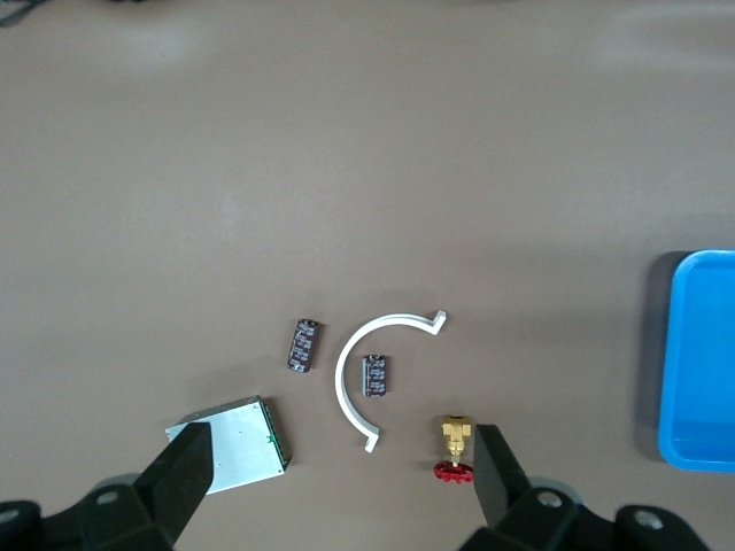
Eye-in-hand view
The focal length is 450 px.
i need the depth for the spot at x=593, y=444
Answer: 56.2 cm
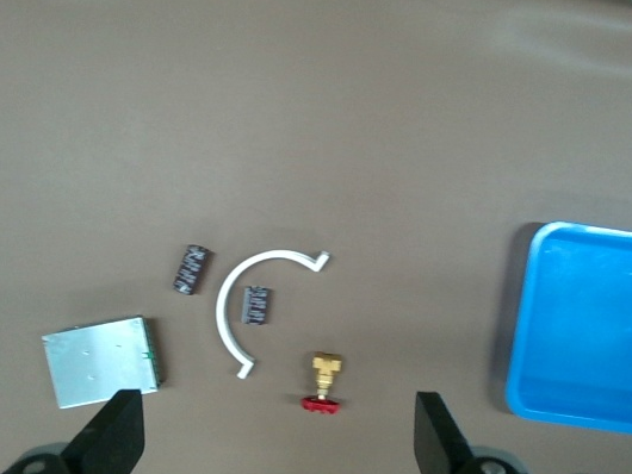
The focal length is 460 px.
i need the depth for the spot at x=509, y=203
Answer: 62.5 cm
